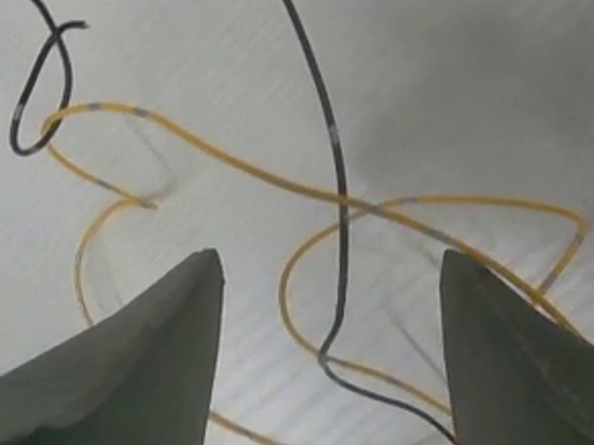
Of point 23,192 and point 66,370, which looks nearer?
point 66,370

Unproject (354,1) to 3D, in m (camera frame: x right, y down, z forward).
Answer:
(0.013, -0.049, 0.173)

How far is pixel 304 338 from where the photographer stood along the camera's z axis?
8.11 inches

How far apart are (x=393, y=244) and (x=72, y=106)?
3.63 inches

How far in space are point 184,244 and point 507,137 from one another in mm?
89

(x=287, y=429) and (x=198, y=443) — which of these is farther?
(x=287, y=429)

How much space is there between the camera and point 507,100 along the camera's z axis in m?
0.168

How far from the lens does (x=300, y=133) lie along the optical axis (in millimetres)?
188

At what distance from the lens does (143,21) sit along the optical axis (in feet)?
0.634

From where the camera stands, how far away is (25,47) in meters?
0.209

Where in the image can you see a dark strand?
(340,179)

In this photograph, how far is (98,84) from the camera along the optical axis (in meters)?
0.204

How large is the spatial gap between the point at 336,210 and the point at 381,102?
0.029 m

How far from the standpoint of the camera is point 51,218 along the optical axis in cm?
22.4

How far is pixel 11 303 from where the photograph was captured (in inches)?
9.45

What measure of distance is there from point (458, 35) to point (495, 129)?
0.86 inches

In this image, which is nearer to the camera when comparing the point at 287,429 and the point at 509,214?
the point at 509,214

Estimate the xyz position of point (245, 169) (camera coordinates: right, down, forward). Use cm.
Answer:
(-1.3, -1.3, 19.6)
